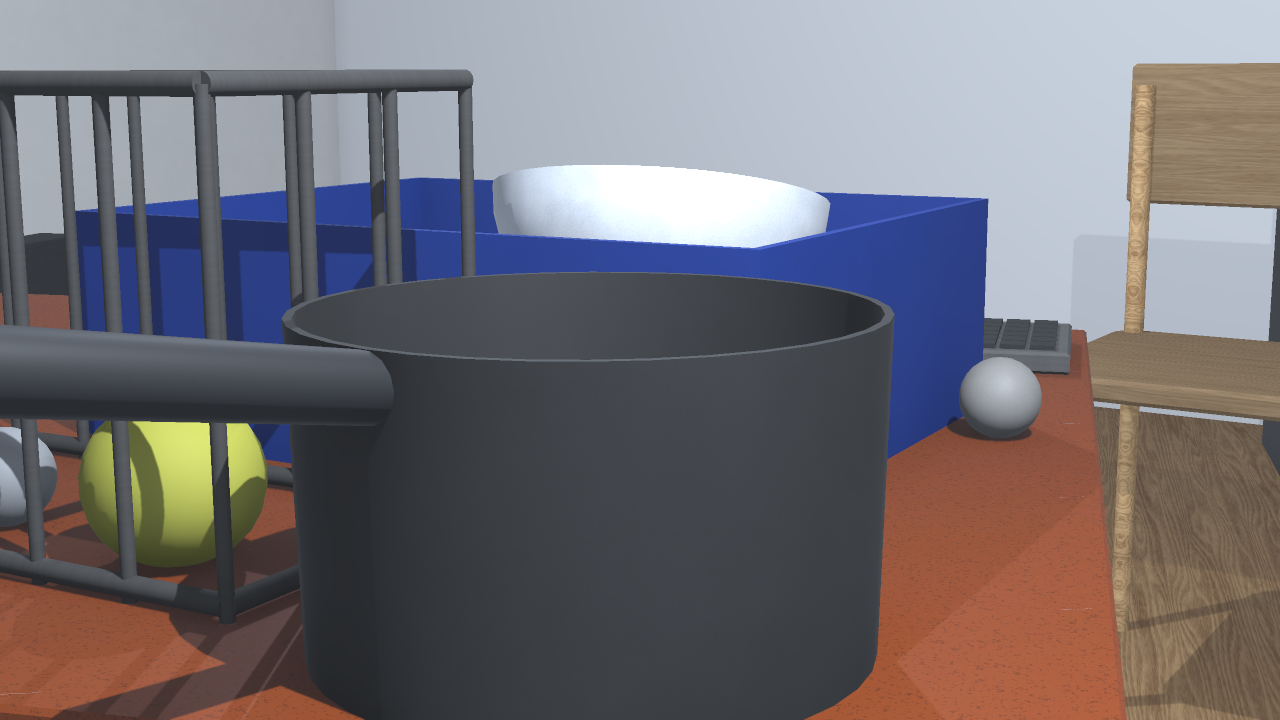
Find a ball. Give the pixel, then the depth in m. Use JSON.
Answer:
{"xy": [1000, 397], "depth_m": 0.849}

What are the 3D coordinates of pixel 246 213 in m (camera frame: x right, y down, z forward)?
(-0.233, -0.087, 0.975)

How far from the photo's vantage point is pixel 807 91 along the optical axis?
4472 millimetres

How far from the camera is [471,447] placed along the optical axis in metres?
0.46

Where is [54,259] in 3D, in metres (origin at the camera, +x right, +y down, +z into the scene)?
(-1.387, -0.238, 3.904)

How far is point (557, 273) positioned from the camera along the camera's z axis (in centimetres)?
64.1

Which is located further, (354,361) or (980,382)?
(980,382)

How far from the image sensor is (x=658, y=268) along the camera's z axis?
700 mm

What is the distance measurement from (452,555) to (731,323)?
0.20 metres

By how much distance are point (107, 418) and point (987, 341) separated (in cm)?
76.1

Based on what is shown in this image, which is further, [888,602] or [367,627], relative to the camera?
[888,602]

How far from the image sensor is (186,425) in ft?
2.06

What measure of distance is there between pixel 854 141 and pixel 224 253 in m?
3.72

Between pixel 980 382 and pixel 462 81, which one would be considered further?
pixel 980 382

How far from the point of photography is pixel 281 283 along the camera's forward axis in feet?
2.64

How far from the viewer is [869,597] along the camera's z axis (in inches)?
20.63

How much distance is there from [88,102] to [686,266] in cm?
426.6

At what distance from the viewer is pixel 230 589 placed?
0.58m
